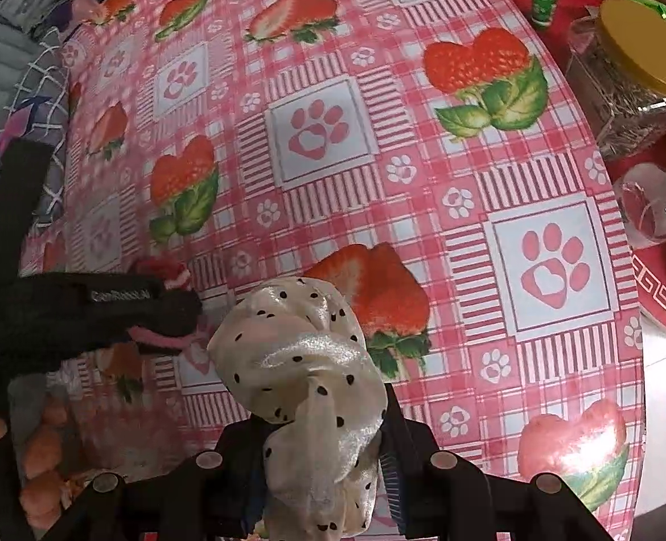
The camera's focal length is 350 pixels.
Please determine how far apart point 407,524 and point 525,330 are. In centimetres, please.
Close to 15.3 cm.
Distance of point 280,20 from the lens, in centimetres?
About 25.2 cm.
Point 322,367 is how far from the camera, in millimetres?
Around 95 mm.
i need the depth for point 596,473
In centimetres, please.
Roughly 14.6 cm.
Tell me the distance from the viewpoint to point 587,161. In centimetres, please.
16.1 cm from the camera.
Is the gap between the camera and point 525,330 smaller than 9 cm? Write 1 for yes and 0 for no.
0
